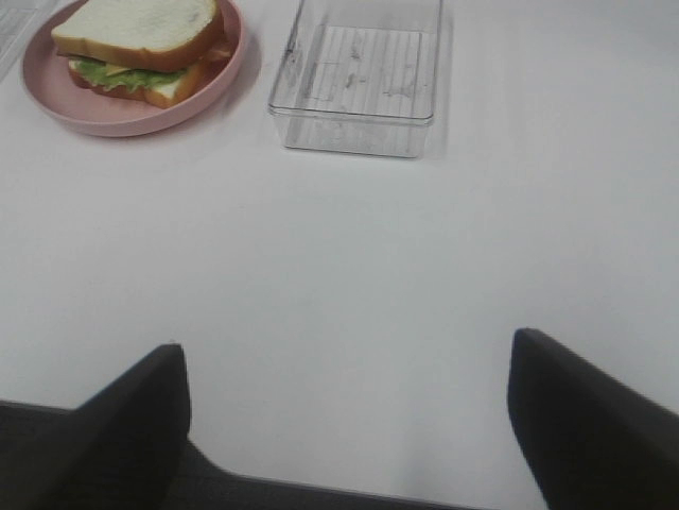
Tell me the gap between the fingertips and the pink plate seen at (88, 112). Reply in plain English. Right now, the pink plate is 44.8 centimeters from the gripper tips.
